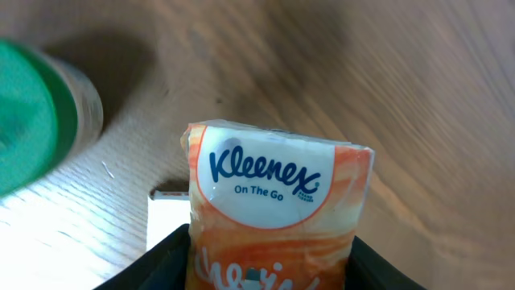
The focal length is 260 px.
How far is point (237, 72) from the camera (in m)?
0.20
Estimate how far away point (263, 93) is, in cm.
20.9
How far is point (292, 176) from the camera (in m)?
0.07
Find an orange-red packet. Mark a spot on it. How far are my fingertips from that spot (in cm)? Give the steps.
Where the fingertips would meet: at (257, 237), depth: about 9.5 cm
Orange-red packet: at (279, 181), depth: about 6.7 cm
Ahead = object depth - fingertip depth = 6.7 - 9.5 = -2.8 cm
Right of the fingertips: about 0.6 cm
Down from the fingertips: about -2.4 cm
Distance = sqrt(ahead^2 + right^2 + down^2) = sqrt((-2.8)^2 + 0.6^2 + (-2.4)^2) = 3.7 cm
